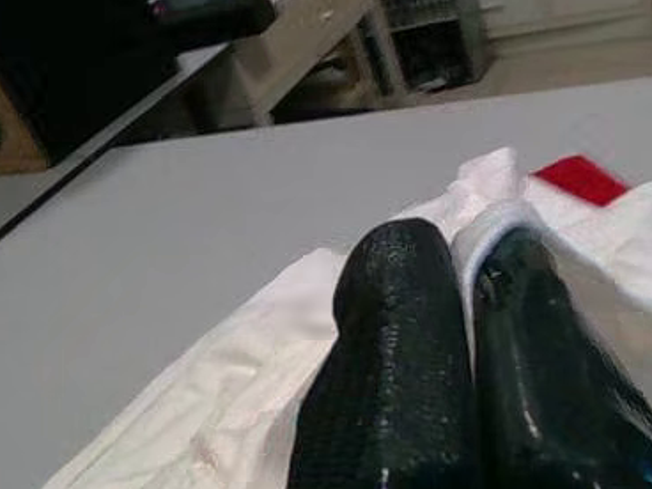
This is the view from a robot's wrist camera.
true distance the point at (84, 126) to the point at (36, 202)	12.2 centimeters
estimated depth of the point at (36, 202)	79.2 centimeters
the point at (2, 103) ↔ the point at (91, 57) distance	11.6 centimeters
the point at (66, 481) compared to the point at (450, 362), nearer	The point at (450, 362)
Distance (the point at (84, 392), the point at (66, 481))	7.9 centimeters
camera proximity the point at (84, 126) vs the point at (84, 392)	The point at (84, 392)
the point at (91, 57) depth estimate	87.2 centimeters
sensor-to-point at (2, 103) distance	81.5 centimeters
